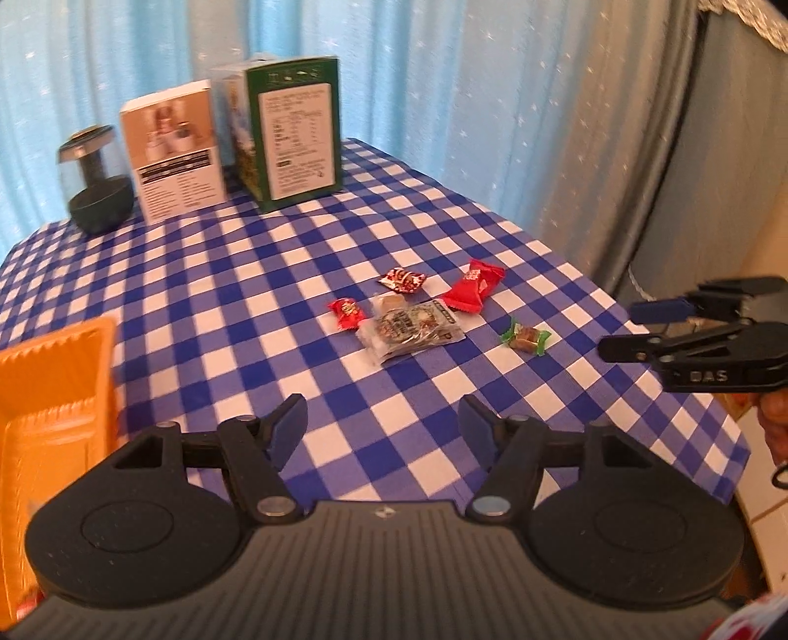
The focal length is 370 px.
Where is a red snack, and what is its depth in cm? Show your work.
Position in the image: (348, 312)
Endpoints: (340, 298), (355, 328)
Apparent size = √((355 − 340)² + (328 − 298)²) = 34 px
Real size ≈ 3.1 cm
Depth = focal length × real size / apparent size = 370 × 3.1 / 34 = 33.7 cm
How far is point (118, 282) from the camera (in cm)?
36.5
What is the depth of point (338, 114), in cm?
44.4
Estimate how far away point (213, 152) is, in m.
0.453
